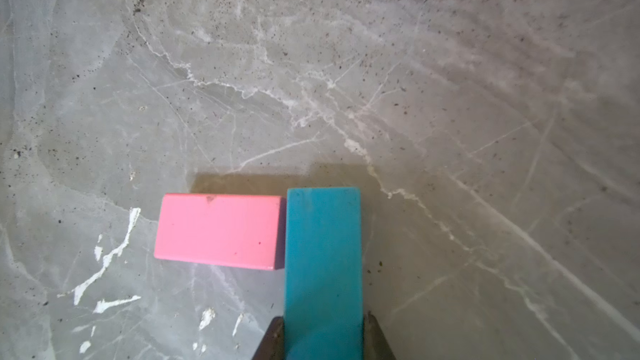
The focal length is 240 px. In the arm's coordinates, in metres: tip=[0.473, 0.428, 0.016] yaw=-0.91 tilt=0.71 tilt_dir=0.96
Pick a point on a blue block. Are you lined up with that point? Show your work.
Blue block: pixel (324, 308)
Spot straight below the gripper: (320, 330)
Error right in the picture ≈ 0.005 m
Error up in the picture ≈ 0.011 m
Picture right, in the arm's axes = (cos(yaw), sin(yaw)) = (cos(-0.91), sin(-0.91)) = (0.614, -0.790)
Picture up, in the arm's axes = (-sin(yaw), cos(yaw)) = (0.790, 0.614)
Move = error right × picture right + error up × picture up = 0.005 × (0.614, -0.790) + 0.011 × (0.790, 0.614) = (0.012, 0.003) m
Goal = tip + move = (0.473, 0.428) + (0.012, 0.003) = (0.485, 0.431) m
Distance to move = √(0.012² + 0.003²) = 0.012 m
Lined up (within 0.02 m)? 0.012 < 0.02, so yes
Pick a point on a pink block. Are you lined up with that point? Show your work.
Pink block: pixel (215, 229)
Spot straight below the gripper: (320, 330)
Error right in the picture ≈ -0.042 m
Error up in the picture ≈ 0.037 m
Picture right, in the arm's axes = (cos(yaw), sin(yaw)) = (cos(-0.91), sin(-0.91)) = (0.614, -0.790)
Picture up, in the arm's axes = (-sin(yaw), cos(yaw)) = (0.790, 0.614)
Move = error right × picture right + error up × picture up = -0.042 × (0.614, -0.790) + 0.037 × (0.790, 0.614) = (0.003, 0.056) m
Goal = tip + move = (0.473, 0.428) + (0.003, 0.056) = (0.476, 0.484) m
Distance to move = √(0.003² + 0.056²) = 0.056 m
Lined up (within 0.02 m)? 0.056 ≥ 0.02, so no
